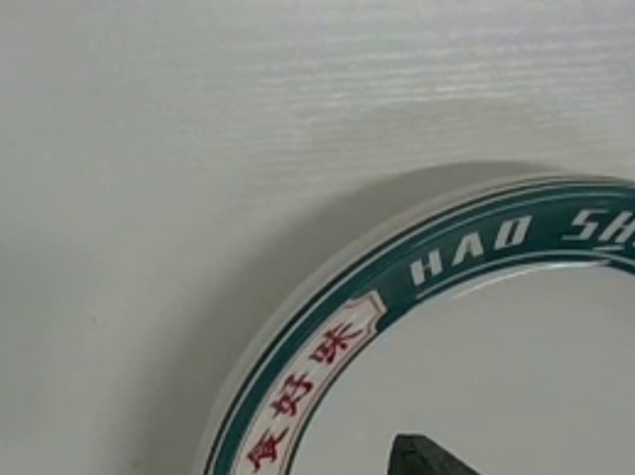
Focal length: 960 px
Q: Okay, the teal plate seen at (530, 432) versus pixel (302, 295): which one's closer to the camera?
A: pixel (302, 295)
Q: Camera-to-pixel (315, 194) range in millimeters?
A: 259
Q: What depth would a depth sensor at the camera report for pixel (116, 392) in millimeters?
A: 257
Q: What's the z-distance of pixel (87, 341) from the camera in millimeters?
A: 250
Q: Length of the straight line joining pixel (302, 295) and the teal plate seen at (530, 432) in millimeters?
A: 100
